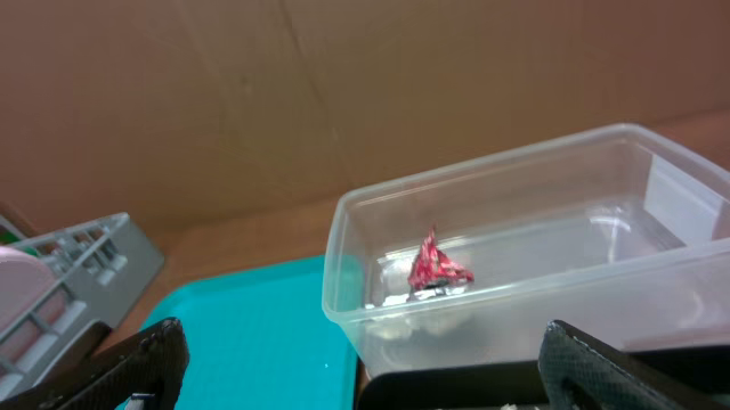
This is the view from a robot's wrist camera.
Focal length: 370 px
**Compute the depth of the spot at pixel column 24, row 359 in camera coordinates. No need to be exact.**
The depth is 43 cm.

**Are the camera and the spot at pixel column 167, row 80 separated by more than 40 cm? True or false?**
true

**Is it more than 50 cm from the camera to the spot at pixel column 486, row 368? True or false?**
false

